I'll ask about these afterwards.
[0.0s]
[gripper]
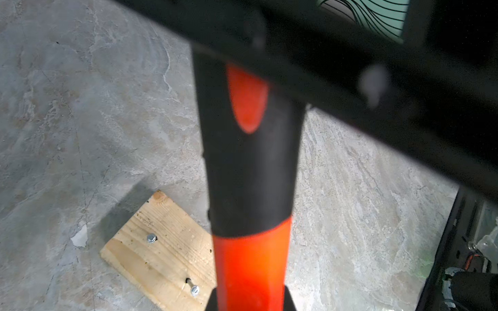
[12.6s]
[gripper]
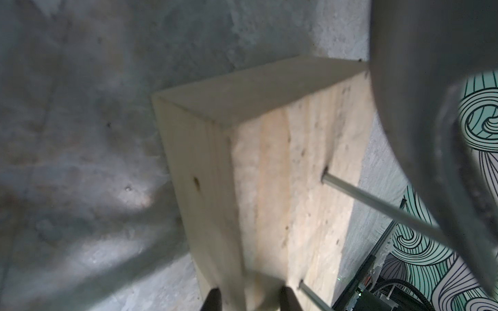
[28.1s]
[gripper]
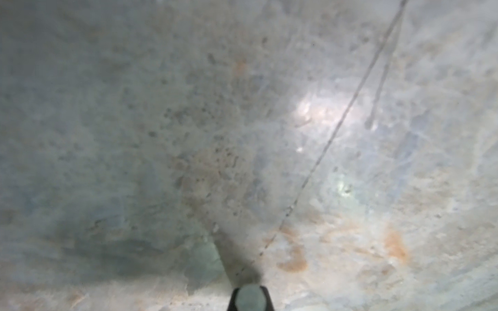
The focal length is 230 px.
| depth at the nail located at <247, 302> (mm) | 81 |
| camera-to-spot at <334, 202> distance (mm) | 74 |
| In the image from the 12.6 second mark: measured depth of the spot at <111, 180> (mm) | 70 |
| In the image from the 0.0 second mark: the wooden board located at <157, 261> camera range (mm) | 224 |
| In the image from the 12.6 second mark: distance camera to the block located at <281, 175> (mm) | 65 |
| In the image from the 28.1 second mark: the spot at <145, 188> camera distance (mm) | 63 |
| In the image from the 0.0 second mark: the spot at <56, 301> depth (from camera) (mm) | 221 |
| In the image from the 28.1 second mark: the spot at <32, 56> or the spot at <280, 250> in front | spot at <32, 56> |
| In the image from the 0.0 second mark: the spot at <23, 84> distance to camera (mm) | 277 |
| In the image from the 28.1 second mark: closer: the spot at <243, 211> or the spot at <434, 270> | spot at <243, 211> |
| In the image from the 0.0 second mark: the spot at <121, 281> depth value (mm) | 242 |
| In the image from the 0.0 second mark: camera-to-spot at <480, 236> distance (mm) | 424 |
